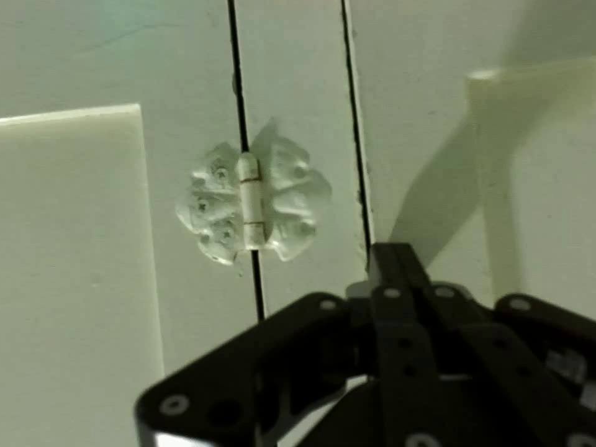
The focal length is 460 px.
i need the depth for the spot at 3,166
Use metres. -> 0.205 metres
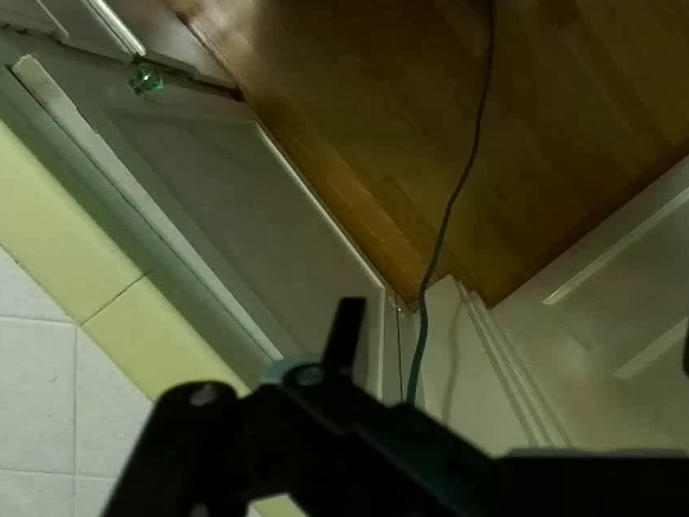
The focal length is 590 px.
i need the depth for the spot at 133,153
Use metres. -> 0.520 metres
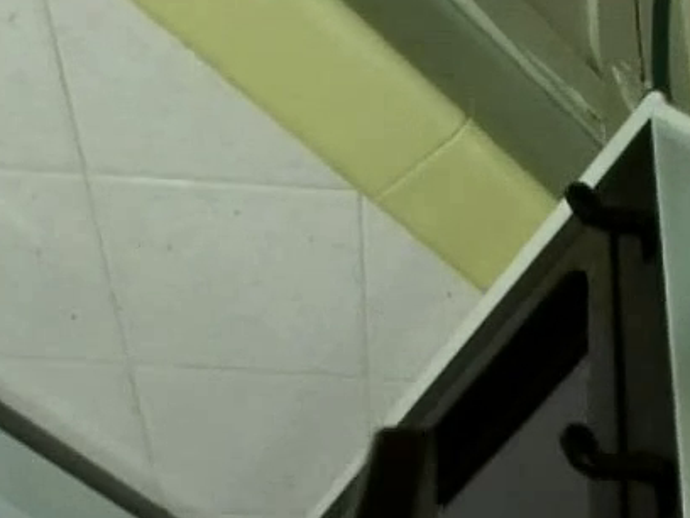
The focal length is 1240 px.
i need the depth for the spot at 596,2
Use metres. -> 0.687 metres
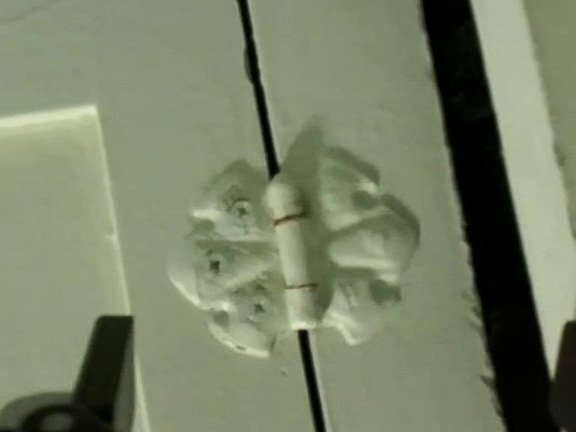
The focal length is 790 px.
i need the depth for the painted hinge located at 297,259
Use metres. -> 0.201 metres
